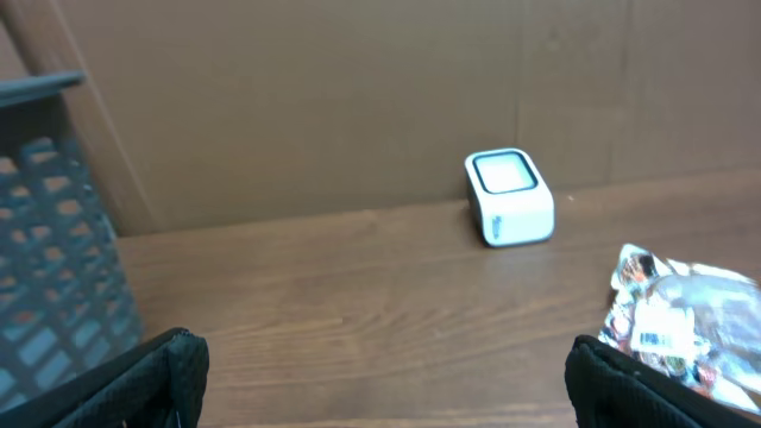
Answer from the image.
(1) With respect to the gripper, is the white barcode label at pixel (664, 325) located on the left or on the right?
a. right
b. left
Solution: a.
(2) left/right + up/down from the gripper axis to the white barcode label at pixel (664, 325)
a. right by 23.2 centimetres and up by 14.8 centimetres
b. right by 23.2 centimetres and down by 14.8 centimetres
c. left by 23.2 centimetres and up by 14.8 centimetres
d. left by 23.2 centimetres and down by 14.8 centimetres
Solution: b.
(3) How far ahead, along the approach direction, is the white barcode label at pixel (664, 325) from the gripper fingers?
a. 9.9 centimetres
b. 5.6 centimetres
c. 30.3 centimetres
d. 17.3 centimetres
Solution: d.
